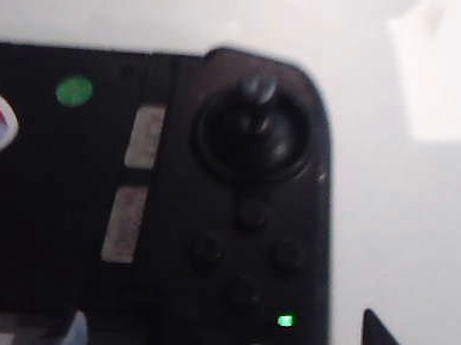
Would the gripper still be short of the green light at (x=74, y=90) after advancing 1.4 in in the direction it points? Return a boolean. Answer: True
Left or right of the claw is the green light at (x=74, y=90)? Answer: Left
